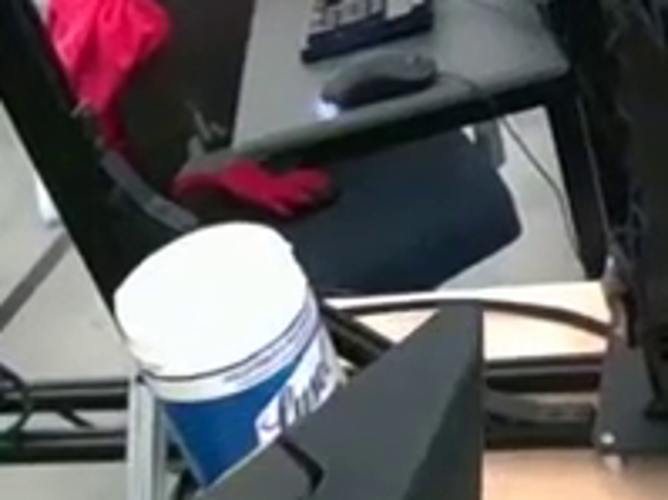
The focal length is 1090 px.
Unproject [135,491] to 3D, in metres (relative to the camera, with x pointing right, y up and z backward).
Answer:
(-0.132, -0.165, -0.795)

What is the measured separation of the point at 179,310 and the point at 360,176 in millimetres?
1088

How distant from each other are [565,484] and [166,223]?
312 millimetres

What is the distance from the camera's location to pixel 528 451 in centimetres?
75.3

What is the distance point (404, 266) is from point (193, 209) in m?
0.442

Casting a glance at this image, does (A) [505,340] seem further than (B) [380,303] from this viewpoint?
No

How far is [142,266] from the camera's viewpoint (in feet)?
2.258

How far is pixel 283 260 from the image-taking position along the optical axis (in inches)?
26.15

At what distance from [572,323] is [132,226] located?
13.25 inches

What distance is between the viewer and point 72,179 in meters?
0.720

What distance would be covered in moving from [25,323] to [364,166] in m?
1.333

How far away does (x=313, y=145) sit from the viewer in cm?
113.7

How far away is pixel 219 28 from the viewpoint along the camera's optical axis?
67.92 inches

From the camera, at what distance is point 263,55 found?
1.309m

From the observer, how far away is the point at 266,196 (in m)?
1.724

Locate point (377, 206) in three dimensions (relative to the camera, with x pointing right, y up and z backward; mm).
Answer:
(69, 67, -1656)

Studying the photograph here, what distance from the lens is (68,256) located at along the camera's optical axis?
2979 mm

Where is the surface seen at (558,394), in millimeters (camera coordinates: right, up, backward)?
(160, -103, -769)

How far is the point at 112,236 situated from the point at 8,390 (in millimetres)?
295
